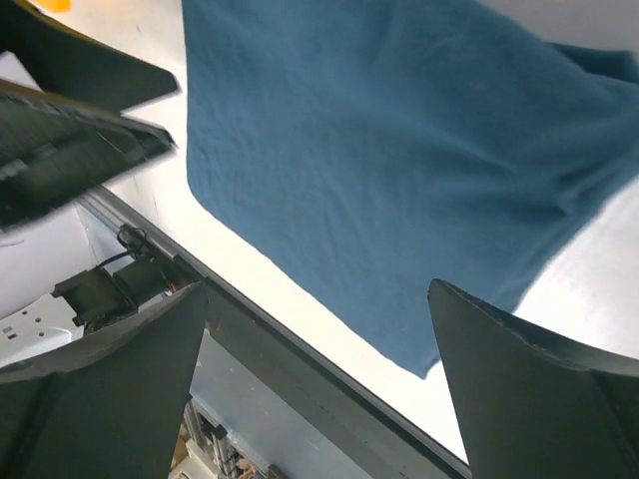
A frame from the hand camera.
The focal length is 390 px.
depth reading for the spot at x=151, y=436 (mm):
100
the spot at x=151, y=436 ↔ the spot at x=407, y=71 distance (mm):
189
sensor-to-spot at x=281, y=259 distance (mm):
332
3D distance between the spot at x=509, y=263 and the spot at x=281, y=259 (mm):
183
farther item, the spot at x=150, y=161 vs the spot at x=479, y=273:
spot at x=479, y=273
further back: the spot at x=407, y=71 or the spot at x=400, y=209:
spot at x=400, y=209
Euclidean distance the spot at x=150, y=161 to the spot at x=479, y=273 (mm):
181
